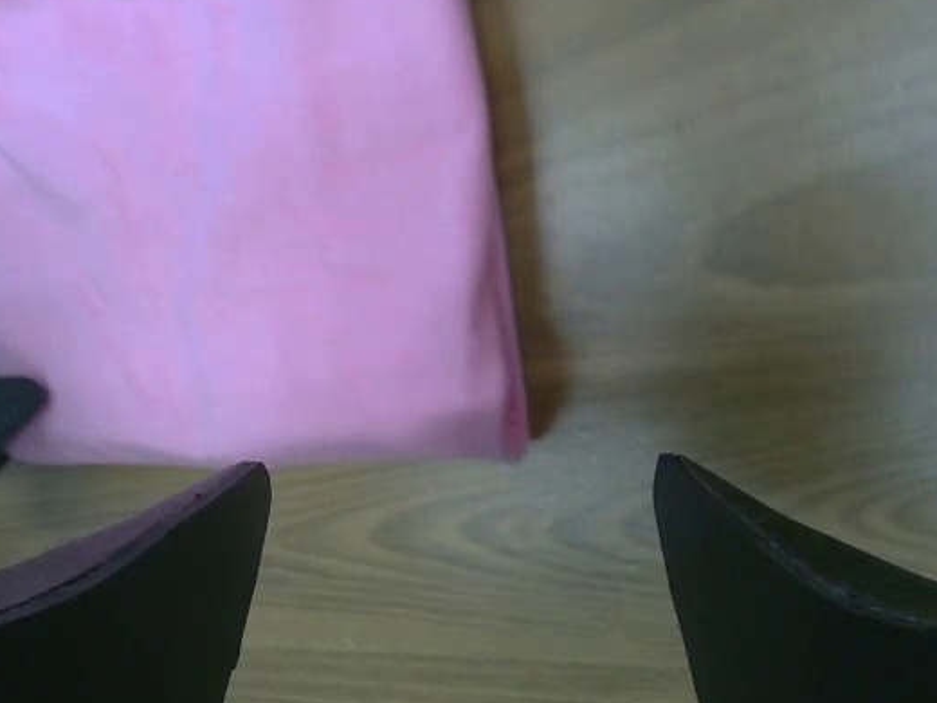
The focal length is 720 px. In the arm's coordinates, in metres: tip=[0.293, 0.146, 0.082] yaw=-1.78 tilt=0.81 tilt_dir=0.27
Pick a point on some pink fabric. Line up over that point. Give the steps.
Pink fabric: pixel (218, 148)
Going straight down, the gripper lands at: (555, 420)
Error right in the picture ≈ -0.101 m
Error up in the picture ≈ 0.079 m
Picture right, in the arm's axes = (cos(yaw), sin(yaw)) = (cos(-1.78), sin(-1.78)) = (-0.208, -0.978)
Picture up, in the arm's axes = (-sin(yaw), cos(yaw)) = (0.978, -0.208)
Move = error right × picture right + error up × picture up = -0.101 × (-0.208, -0.978) + 0.079 × (0.978, -0.208) = (0.098, 0.082) m
New position = tip + move = (0.293, 0.146) + (0.098, 0.082) = (0.391, 0.228) m
Distance to move = √(0.098² + 0.082²) = 0.128 m
Already lined up (within 0.02 m)? 0.128 ≥ 0.02, so no
